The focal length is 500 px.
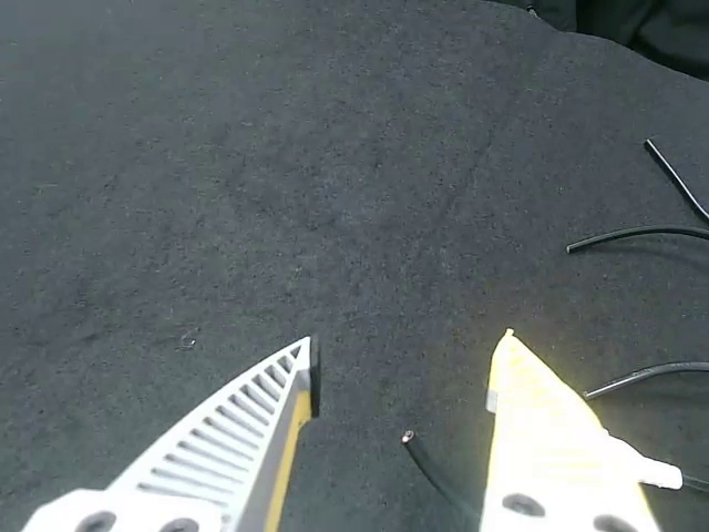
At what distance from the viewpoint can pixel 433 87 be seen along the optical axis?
33.8cm

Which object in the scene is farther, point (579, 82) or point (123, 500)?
point (579, 82)

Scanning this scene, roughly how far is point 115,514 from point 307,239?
7.90 inches

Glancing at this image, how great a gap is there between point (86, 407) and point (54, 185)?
0.125m

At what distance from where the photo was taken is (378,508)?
0.663 feet

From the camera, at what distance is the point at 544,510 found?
0.236 ft

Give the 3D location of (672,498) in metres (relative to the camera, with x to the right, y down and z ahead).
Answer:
(0.141, 0.101, 0.213)

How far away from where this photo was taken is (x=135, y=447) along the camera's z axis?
0.676ft

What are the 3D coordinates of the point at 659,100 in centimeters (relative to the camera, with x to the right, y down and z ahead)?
(22.1, -11.2, 35.1)

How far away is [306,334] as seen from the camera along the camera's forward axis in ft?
0.781

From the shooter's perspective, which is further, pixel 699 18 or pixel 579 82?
pixel 699 18

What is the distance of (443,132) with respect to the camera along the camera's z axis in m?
0.316

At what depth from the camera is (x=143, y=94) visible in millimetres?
310

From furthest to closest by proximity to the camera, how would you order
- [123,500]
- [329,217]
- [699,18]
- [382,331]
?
1. [699,18]
2. [329,217]
3. [382,331]
4. [123,500]

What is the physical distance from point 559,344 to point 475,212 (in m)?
0.084

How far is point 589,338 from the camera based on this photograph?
0.250 meters

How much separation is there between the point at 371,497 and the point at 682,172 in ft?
0.902

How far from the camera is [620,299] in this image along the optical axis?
262mm

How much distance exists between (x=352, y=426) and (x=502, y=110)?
0.228 metres

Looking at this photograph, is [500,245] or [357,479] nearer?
[357,479]

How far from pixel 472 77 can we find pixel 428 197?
4.51 inches

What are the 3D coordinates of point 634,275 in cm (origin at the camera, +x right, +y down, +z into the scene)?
(15.7, 0.8, 27.1)

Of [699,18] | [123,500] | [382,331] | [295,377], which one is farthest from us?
[699,18]
